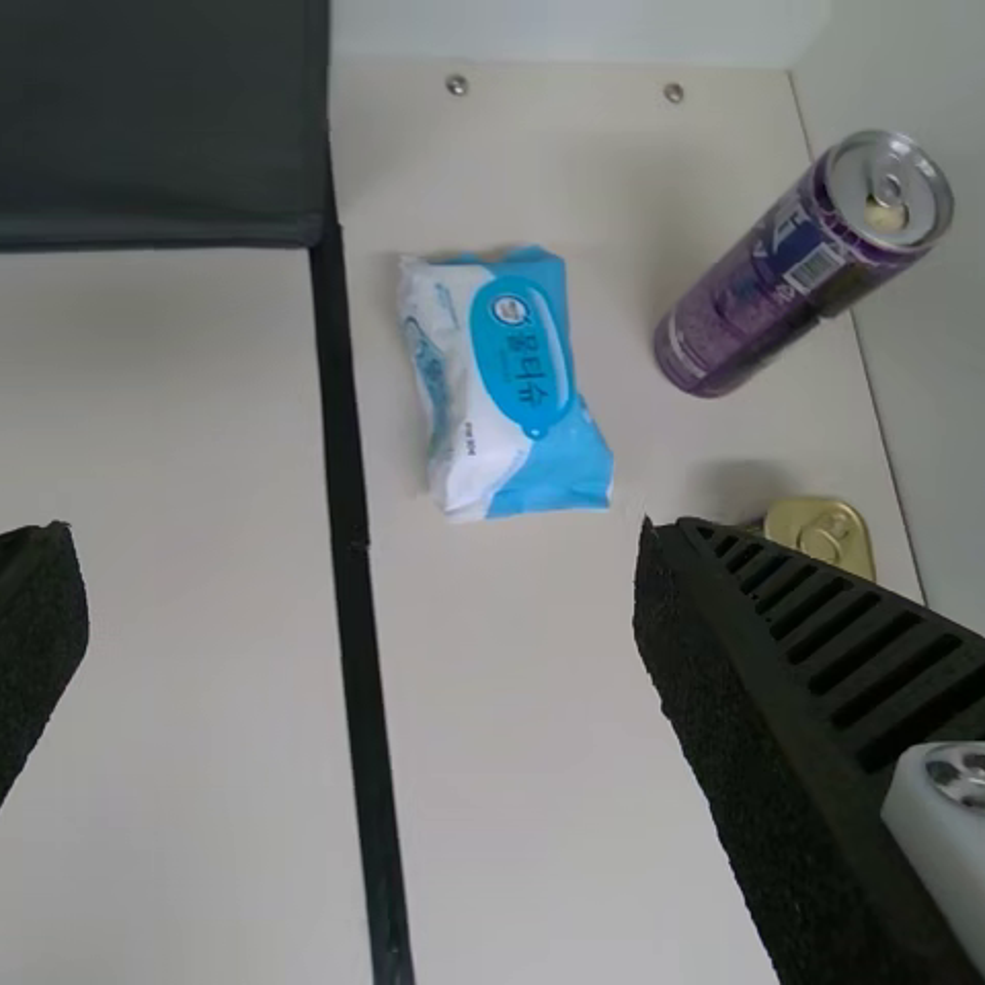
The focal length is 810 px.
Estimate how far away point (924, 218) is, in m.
0.31
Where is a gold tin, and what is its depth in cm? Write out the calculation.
Location: (819, 534)
Opposite edges: (769, 505), (870, 546)
Size in the image = √((870 − 769)² + (546 − 505)²) = 109 px
True size ≈ 5.4 cm
Depth = focal length × true size / size in the image = 810 × 5.4 / 109 = 40.1 cm
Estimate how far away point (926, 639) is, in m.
0.08
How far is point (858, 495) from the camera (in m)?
0.45
